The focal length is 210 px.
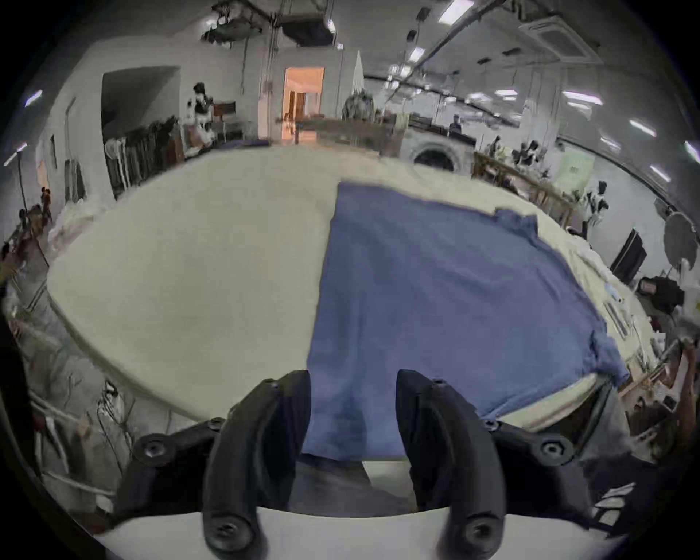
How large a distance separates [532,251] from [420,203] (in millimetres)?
337

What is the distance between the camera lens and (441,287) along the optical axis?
10.42 inches

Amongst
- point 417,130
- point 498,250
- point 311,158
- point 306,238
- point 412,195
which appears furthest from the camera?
point 417,130

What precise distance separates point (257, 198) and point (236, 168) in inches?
10.64

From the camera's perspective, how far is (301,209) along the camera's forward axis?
0.349m

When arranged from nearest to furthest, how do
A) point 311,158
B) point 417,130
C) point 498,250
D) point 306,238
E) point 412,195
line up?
point 306,238
point 498,250
point 412,195
point 311,158
point 417,130

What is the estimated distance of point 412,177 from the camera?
66.1 cm

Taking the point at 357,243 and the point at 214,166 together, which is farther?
the point at 214,166

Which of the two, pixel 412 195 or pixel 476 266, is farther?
pixel 412 195

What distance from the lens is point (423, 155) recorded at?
137.7 cm

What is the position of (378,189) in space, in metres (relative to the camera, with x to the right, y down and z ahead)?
(0.065, -0.210, 0.446)

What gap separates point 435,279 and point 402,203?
8.60 inches

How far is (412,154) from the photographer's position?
1367mm

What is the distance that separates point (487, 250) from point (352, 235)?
0.273m

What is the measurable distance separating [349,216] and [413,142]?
4.644 feet

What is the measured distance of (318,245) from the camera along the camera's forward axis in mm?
285

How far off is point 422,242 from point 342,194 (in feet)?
0.646

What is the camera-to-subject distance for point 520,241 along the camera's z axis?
433 mm

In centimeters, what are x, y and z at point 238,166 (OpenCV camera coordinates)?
(-34.8, -35.5, 52.3)

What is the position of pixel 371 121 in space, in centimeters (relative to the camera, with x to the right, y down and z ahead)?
(17.7, -131.6, 139.4)

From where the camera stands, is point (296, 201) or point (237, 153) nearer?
point (296, 201)

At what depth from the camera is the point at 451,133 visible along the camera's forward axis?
3.925ft

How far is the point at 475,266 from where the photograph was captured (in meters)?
0.304
